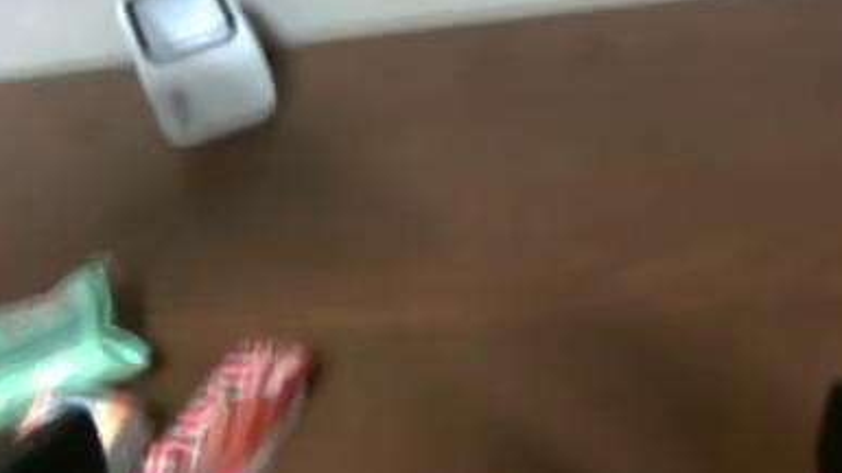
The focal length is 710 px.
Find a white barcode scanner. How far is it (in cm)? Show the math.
Pixel: (193, 42)
Edge pixels: (138, 73), (253, 32)
Size in pixels = √((253 - 138)² + (73 - 32)²) = 122 px
Actual size ≈ 8.5 cm
Distance = focal length · actual size / size in pixels = 710 · 8.5 / 122 = 49.5 cm
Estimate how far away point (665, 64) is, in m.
0.54
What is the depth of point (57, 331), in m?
0.35
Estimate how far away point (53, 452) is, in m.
0.08
